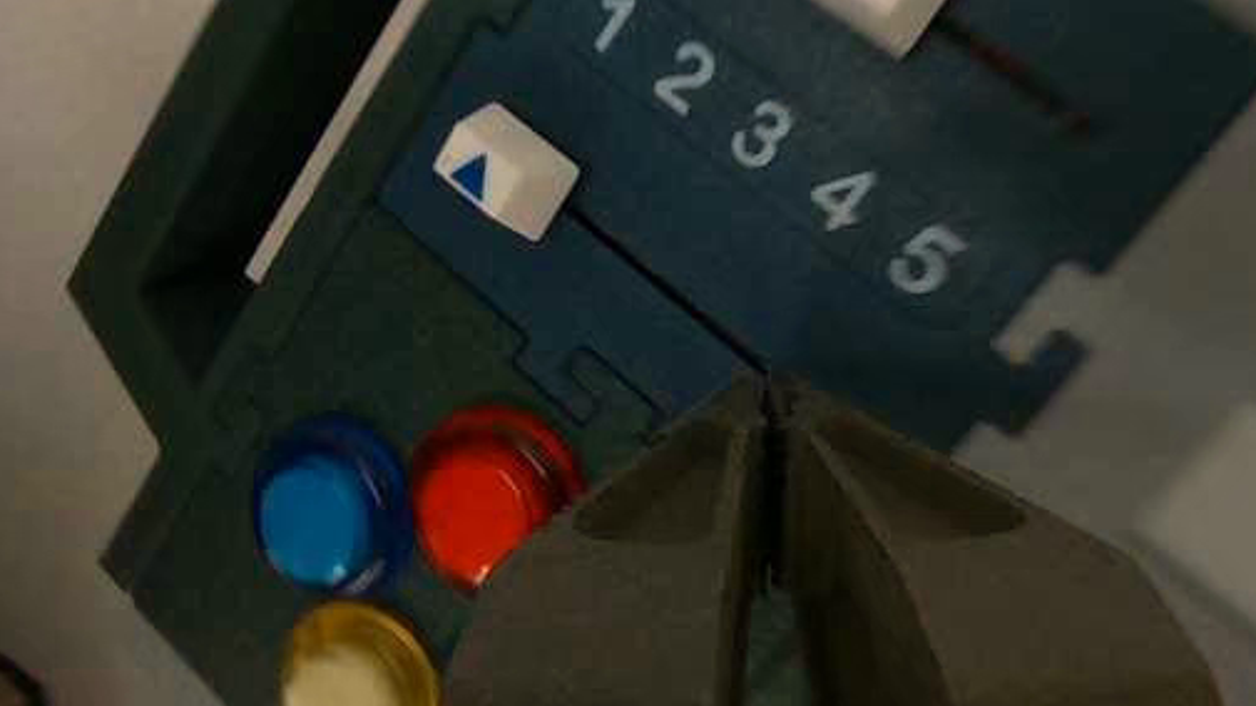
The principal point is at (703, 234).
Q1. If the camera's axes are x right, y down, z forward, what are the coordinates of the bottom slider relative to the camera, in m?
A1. (-0.028, -0.009, 0.154)

